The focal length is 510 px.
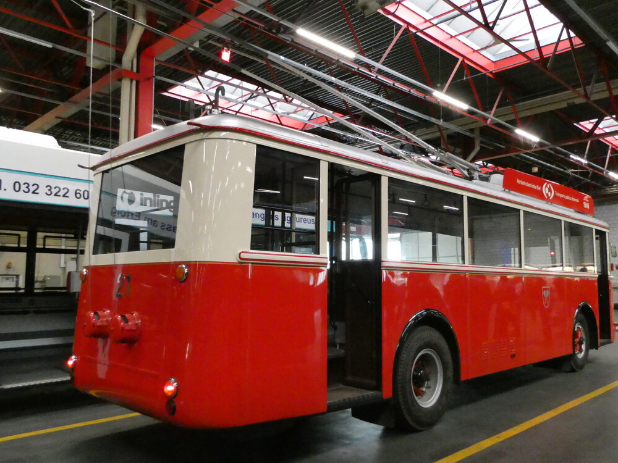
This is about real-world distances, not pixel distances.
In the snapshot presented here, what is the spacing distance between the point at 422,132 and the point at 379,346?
13208mm

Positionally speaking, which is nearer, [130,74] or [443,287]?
[443,287]

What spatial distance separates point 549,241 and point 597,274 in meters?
2.52

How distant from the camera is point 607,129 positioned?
1828cm

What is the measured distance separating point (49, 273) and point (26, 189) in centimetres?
253

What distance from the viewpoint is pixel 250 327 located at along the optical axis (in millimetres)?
3755

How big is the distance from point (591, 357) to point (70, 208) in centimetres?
1031

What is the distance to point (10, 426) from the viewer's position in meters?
5.56

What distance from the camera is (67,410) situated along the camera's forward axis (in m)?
6.25

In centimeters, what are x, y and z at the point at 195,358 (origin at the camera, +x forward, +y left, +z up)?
(357, 80, -90)

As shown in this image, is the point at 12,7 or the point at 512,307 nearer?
the point at 512,307

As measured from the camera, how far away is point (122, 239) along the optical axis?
4.51 metres

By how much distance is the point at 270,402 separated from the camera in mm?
3838

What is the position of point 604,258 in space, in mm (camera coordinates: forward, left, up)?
(10244, -5889, -537)

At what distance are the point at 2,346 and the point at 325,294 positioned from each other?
5474mm

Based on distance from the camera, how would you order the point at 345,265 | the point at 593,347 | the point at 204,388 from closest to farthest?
the point at 204,388 → the point at 345,265 → the point at 593,347

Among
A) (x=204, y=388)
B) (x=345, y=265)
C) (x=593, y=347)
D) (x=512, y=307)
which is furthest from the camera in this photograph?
(x=593, y=347)

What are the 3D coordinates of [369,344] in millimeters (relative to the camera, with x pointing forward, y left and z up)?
(5038, -599, -1113)

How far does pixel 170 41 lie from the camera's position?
31.4 ft

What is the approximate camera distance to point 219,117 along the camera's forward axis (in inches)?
151

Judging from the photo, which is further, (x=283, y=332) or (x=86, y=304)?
(x=86, y=304)

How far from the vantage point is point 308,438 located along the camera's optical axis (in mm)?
5099

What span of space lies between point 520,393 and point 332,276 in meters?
3.80
